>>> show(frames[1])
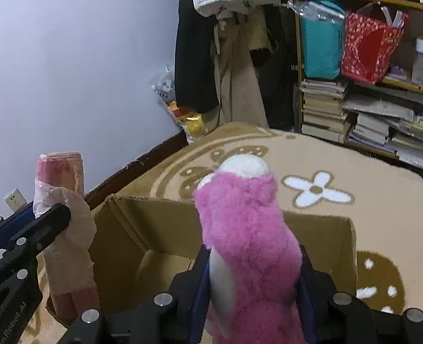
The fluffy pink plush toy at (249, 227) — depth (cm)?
8.2

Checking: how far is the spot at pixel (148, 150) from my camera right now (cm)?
131.5

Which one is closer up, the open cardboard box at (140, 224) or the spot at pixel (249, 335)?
spot at pixel (249, 335)

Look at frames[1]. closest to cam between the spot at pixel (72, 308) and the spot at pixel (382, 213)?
spot at pixel (72, 308)

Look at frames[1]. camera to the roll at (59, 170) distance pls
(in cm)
15.5

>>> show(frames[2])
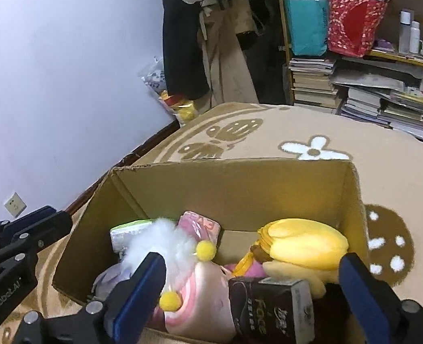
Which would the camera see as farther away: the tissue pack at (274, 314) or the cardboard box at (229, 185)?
cardboard box

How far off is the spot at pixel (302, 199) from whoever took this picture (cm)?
22.1

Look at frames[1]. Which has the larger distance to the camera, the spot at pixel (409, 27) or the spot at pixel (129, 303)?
spot at pixel (409, 27)

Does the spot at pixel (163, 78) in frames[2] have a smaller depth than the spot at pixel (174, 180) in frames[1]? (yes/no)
No.

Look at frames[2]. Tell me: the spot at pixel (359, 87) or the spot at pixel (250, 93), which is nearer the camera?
spot at pixel (359, 87)

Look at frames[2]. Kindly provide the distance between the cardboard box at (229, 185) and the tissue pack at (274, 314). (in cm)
12.7

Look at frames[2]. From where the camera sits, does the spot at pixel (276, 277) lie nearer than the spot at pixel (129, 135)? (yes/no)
Yes.

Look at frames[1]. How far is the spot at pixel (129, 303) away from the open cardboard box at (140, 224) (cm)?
10.4

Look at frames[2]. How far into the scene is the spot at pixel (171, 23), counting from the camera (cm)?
91.4

